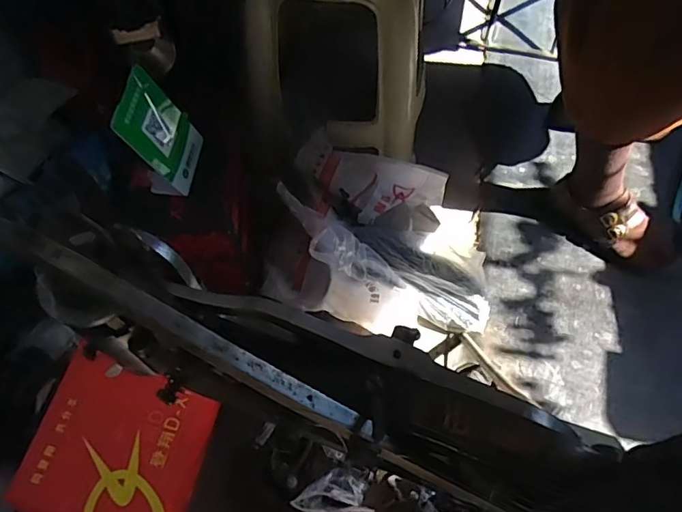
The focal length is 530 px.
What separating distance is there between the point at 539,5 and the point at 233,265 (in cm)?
89.1

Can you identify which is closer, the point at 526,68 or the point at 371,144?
the point at 371,144

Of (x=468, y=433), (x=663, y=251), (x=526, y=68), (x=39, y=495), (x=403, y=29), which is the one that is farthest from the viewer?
(x=526, y=68)

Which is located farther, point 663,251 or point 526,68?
point 526,68

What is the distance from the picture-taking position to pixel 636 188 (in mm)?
991

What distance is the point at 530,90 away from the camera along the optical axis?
3.591 feet

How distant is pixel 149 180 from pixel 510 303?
61.1 centimetres

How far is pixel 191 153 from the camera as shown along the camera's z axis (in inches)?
29.35

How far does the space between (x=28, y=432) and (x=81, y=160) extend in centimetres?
37.9

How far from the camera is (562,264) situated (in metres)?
0.926

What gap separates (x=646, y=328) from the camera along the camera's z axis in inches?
34.32

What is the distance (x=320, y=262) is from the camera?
827mm

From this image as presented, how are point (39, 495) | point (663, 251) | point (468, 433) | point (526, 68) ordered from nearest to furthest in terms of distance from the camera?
point (468, 433), point (39, 495), point (663, 251), point (526, 68)

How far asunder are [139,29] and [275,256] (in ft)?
1.275

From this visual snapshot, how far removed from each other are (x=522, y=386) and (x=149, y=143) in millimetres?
652

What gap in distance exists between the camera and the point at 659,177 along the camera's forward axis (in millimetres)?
1003

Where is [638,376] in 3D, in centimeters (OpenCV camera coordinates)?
(47.4, 19.2, 83.7)

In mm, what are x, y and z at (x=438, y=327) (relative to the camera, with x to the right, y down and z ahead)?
(162, 119, 876)

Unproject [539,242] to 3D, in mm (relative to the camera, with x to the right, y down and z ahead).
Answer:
(358, -24, 947)

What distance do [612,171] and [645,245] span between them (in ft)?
0.532

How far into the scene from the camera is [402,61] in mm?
816

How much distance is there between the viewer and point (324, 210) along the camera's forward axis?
0.917 meters

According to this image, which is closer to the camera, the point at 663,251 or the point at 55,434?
the point at 55,434
